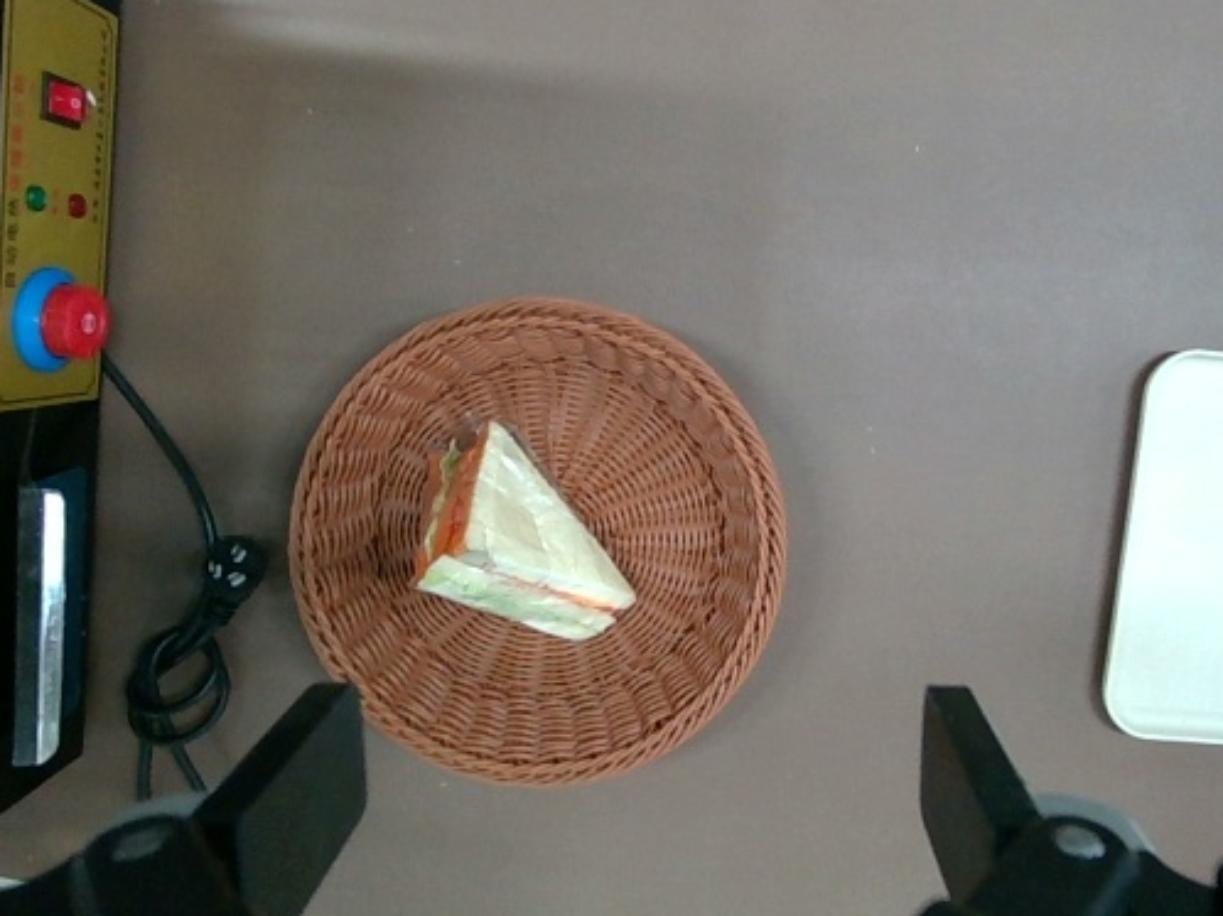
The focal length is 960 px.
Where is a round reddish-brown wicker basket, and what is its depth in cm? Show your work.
Location: (652, 448)
Edges: (291, 541), (784, 541)
Span in pixels = 784 − 291 = 493 px
Physical span ≈ 29.0 cm
Distance from the camera = focal length × physical span / span in pixels = 960 × 29.0 / 493 = 56.5 cm
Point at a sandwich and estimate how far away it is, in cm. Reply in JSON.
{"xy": [504, 551], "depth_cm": 50.0}
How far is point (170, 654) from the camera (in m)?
0.589
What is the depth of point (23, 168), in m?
0.488
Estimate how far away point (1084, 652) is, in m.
0.645
